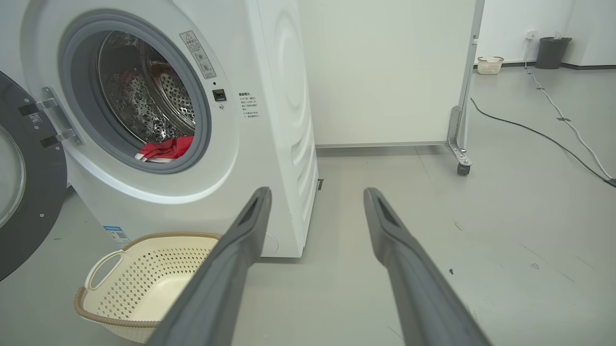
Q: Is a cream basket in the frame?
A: Yes
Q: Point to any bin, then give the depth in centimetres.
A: [549, 53], 229 centimetres
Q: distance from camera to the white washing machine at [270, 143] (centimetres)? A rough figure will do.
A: 47 centimetres
